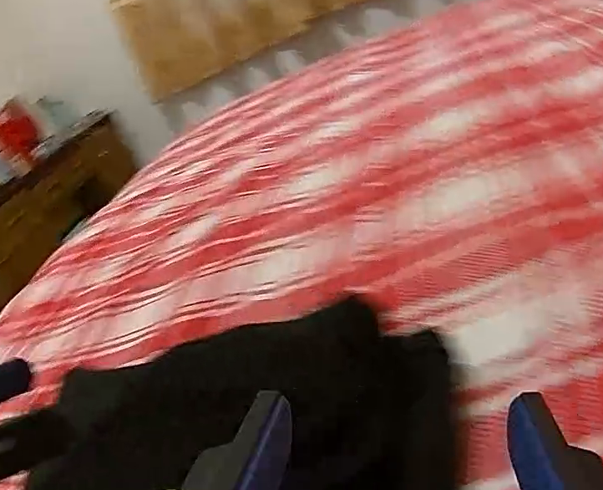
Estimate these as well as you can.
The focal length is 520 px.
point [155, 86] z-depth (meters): 2.54
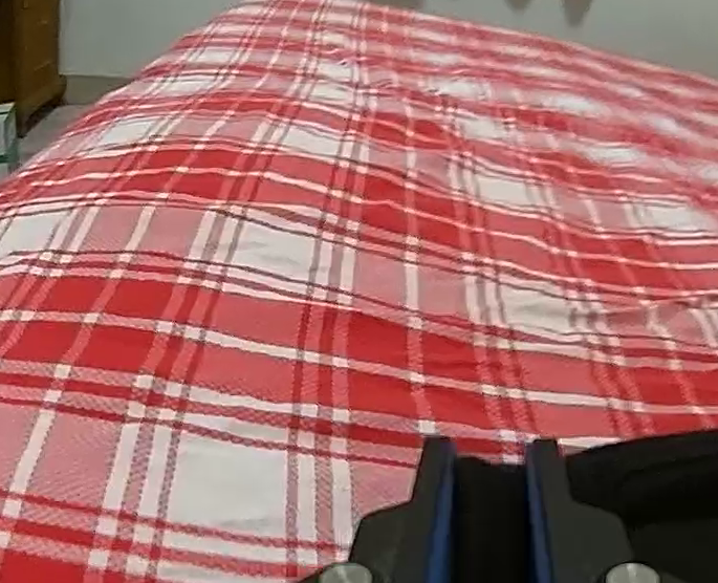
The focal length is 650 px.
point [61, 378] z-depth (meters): 0.26
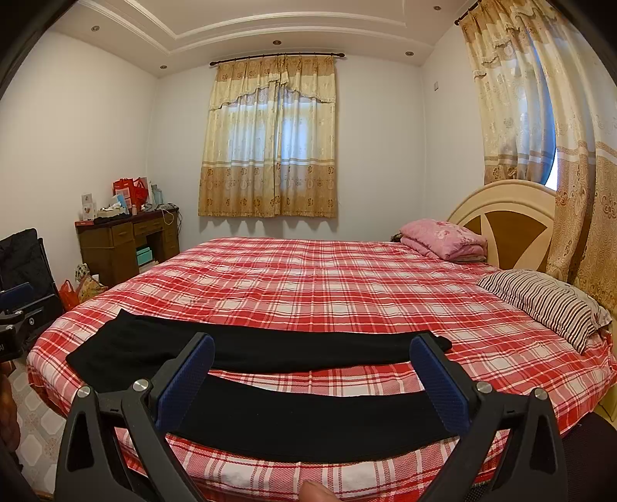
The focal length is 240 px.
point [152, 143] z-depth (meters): 2.28
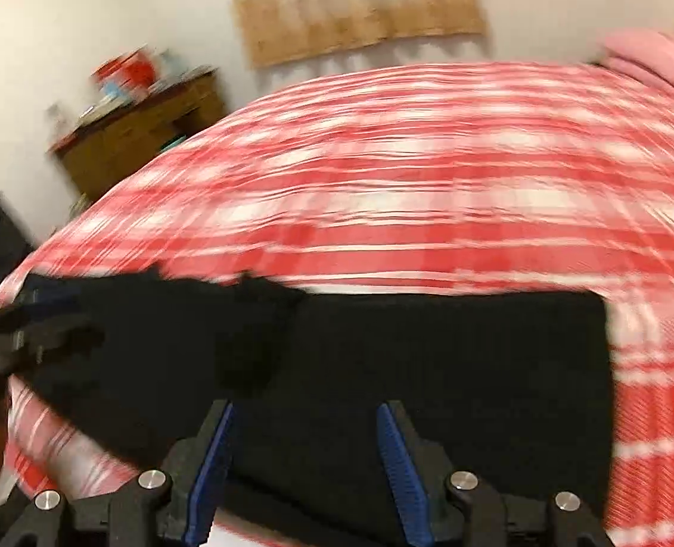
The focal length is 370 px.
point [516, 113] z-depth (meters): 0.52
